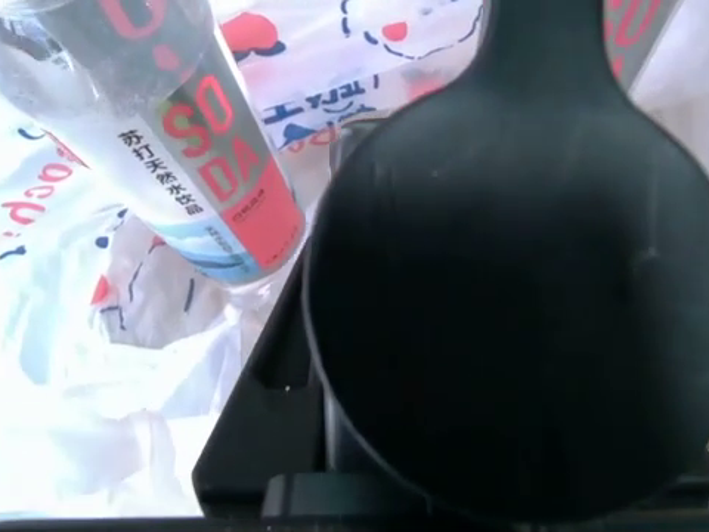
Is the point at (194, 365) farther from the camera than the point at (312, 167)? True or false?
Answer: False
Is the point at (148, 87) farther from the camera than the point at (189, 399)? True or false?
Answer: False
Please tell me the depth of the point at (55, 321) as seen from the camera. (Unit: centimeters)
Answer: 24.5 cm
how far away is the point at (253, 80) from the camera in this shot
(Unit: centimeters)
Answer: 22.2 cm
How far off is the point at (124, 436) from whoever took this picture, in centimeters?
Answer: 23.8 cm
